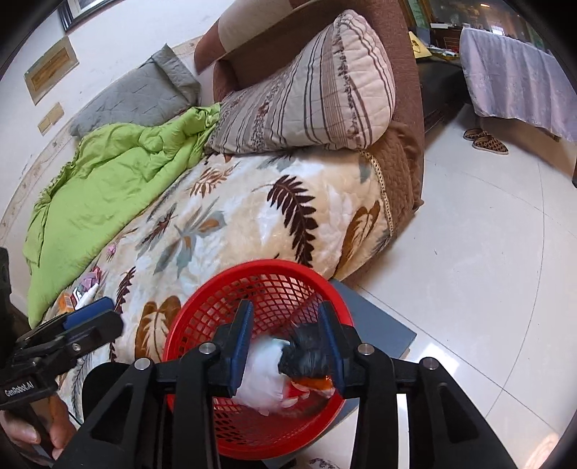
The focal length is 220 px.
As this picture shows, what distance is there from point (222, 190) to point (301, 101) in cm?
23.3

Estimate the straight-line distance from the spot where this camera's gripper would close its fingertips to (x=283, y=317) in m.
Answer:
0.16

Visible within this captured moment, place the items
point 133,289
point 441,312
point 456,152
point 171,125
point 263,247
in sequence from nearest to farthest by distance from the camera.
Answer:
1. point 263,247
2. point 133,289
3. point 441,312
4. point 171,125
5. point 456,152

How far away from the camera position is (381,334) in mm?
305

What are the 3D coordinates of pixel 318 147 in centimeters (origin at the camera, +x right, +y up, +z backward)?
(6.4, 19.1, -38.3)

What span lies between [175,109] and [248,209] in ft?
2.77

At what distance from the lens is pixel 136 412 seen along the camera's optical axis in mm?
41

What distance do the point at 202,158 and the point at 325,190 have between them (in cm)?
53.9

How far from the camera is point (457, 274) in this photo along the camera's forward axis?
1.713ft

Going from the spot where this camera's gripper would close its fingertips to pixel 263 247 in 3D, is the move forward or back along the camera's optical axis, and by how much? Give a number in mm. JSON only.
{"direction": "forward", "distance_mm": 161}

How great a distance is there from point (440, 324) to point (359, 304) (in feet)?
1.09

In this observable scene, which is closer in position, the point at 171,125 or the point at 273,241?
the point at 273,241

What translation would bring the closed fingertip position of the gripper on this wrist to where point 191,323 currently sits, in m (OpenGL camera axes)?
(-0.114, -0.053, -0.113)

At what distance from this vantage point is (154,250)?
388mm

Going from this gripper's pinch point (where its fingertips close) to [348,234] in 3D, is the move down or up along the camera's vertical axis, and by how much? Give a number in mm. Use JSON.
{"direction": "up", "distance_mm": 60}

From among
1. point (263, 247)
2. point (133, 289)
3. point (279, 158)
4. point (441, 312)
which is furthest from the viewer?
point (441, 312)

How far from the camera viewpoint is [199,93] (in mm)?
786

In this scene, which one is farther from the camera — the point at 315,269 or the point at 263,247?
the point at 315,269

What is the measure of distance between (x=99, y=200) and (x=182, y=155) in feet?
1.26

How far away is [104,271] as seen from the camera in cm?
45.8

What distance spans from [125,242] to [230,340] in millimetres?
556

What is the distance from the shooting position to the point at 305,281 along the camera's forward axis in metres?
0.22

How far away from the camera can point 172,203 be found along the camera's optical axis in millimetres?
522

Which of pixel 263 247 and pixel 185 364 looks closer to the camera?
pixel 185 364

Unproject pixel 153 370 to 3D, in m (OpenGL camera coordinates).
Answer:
(-0.049, -0.046, -0.063)

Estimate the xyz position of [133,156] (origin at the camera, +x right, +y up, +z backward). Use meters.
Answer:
(-0.581, 0.355, -0.648)

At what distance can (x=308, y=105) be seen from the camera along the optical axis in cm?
30.9
